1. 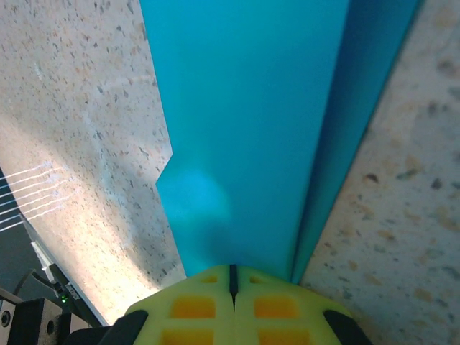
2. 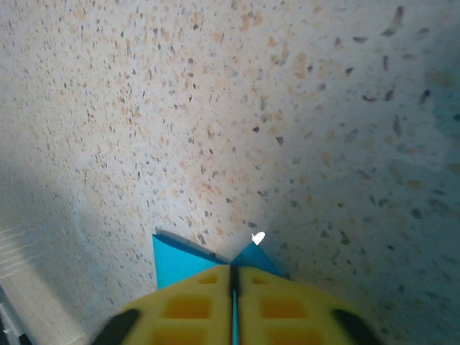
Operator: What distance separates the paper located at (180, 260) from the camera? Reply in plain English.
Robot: It's 4.8 inches away.
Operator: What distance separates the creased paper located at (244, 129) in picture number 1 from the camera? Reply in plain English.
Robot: The creased paper located at (244, 129) in picture number 1 sits about 2.6 inches away.
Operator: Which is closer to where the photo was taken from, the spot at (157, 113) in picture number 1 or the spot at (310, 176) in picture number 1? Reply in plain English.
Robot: Pretty sure it's the spot at (310, 176) in picture number 1.
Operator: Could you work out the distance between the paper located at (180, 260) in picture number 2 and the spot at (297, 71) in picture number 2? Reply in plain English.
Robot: Around 3.6 inches.
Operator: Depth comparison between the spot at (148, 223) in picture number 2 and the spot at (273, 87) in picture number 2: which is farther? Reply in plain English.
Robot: The spot at (148, 223) in picture number 2, by depth.
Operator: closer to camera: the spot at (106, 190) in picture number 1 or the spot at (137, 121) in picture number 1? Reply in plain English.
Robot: It looks like the spot at (137, 121) in picture number 1 is nearer.
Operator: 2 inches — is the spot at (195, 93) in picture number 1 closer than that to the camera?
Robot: No
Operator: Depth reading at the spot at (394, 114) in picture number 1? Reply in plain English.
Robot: That's 1.8 inches.
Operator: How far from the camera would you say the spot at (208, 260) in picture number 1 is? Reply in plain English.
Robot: The spot at (208, 260) in picture number 1 sits about 3.9 inches away.
